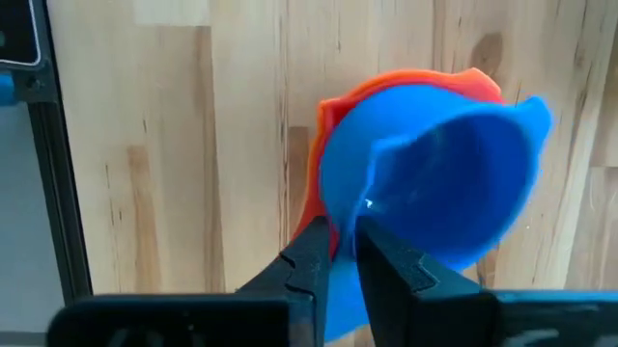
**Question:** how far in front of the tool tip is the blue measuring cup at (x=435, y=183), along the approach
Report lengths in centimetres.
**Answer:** About 3.5 cm.

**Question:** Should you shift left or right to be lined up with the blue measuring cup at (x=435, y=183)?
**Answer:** Right.

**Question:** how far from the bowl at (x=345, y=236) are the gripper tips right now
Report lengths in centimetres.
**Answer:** About 1.2 cm.

